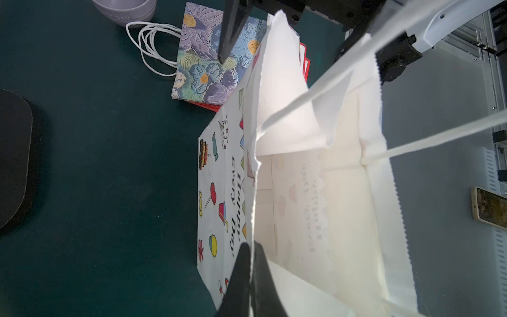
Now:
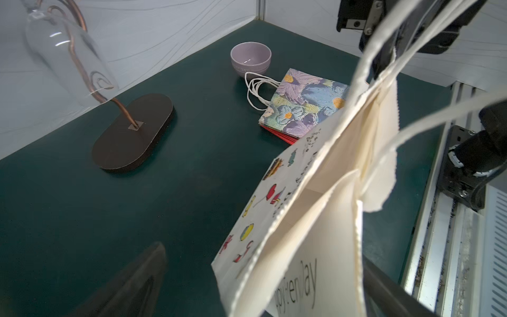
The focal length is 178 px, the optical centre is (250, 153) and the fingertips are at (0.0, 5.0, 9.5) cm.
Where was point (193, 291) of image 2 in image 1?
[171, 292]
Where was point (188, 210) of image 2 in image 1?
[130, 231]
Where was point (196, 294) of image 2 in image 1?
[175, 292]
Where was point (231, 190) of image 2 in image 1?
[169, 188]
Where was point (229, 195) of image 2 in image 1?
[169, 195]
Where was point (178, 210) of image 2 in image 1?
[117, 236]
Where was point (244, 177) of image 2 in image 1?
[178, 167]
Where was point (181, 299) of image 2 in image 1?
[163, 304]
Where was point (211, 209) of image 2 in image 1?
[156, 217]
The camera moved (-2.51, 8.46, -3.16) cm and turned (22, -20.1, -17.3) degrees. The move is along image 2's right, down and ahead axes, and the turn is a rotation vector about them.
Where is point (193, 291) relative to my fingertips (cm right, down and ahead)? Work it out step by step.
Same point in image 1: (171, 292)
Lens distortion: small
With the camera's turn undone = (171, 292) rotated by (-22, 20.1, 17.3) degrees = (162, 377)
Parallax in y = 377 - 291 = 86 px
Pixels from centre = 377 - 153 = 224 px
Depth = (focal length * move down - pixels from centre * move ahead) / parallax = (178 * 8.46 - 224 * (-3.16)) / 86 = (1505.88 - (-707.84)) / 86 = 2213.72 / 86 = 25.7 cm
Right of the camera ≈ -8.3 cm
Down from the camera ≈ 18.7 cm
From the fingertips = (right, down, depth) - fingertips = (-8.3, 18.7, 25.7) - (0.0, 5.0, 9.5) = (-8.3, 13.7, 16.2) cm
Between the fingers? no
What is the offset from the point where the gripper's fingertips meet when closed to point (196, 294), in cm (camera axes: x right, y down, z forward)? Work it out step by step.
Same point in image 1: (175, 292)
Lens distortion: small
With the camera's turn undone = (175, 292) rotated by (-22, 20.1, 17.3) degrees = (165, 381)
Parallax in y = 381 - 294 = 87 px
Pixels from centre = 381 - 153 = 228 px
Depth = (focal length * move down - pixels from centre * move ahead) / parallax = (178 * 8.46 - 228 * (-3.16)) / 87 = (1505.88 - (-720.48)) / 87 = 2226.36 / 87 = 25.6 cm
Right of the camera ≈ -7.8 cm
Down from the camera ≈ 19.1 cm
From the fingertips = (right, down, depth) - fingertips = (-7.8, 19.1, 25.6) - (0.0, 5.0, 9.5) = (-7.8, 14.1, 16.1) cm
Between the fingers? no
